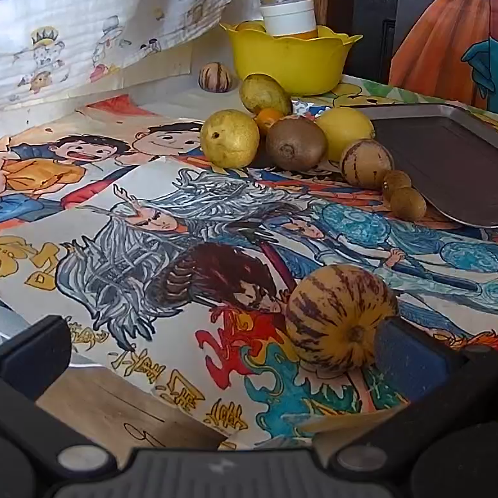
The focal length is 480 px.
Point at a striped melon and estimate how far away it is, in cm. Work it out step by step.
Position in the image: (338, 308)
Endpoints: (313, 366), (361, 268)
Apparent span = √((361 − 313)² + (366 − 268)²) = 109 px
Real span ≈ 4.9 cm
Depth = focal length × real span ÷ apparent span = 480 × 4.9 ÷ 109 = 21.6 cm
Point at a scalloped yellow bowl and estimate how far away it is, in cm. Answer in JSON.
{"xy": [306, 67], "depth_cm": 66.0}
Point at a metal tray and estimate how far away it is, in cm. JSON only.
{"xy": [480, 180], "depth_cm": 43.6}
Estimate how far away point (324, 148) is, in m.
0.429
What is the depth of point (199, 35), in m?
0.663
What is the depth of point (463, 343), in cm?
22.9
